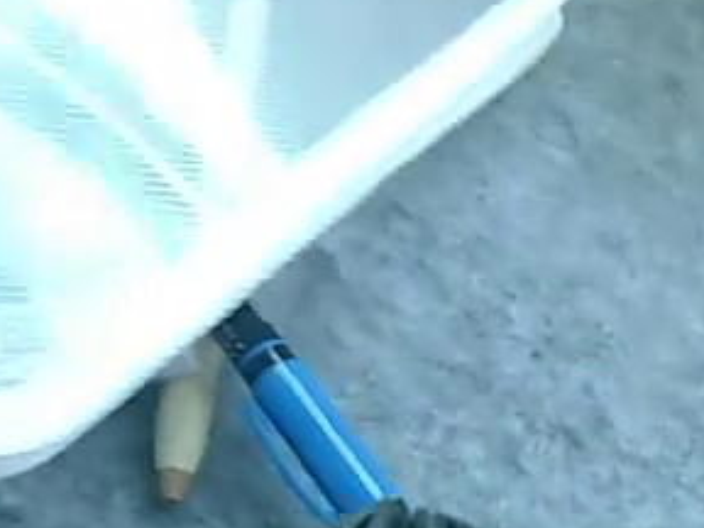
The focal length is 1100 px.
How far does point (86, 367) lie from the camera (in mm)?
196

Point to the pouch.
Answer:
(94,99)

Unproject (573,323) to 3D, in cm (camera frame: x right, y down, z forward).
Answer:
(5.2, 1.4, 25.8)

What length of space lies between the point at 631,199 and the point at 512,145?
0.034 meters

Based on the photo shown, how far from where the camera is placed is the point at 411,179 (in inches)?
10.77

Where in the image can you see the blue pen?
(299,431)

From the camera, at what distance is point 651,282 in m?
0.266

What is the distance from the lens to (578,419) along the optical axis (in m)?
0.244

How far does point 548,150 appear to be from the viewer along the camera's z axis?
0.283m

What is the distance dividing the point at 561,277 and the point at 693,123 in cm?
6.7

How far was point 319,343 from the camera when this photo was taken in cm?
24.7

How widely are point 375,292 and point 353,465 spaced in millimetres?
55

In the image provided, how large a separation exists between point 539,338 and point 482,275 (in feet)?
0.068

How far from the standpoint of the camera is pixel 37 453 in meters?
0.186

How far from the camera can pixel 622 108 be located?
29.4cm

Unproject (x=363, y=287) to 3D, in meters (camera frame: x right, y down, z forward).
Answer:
(0.003, 0.005, 0.256)
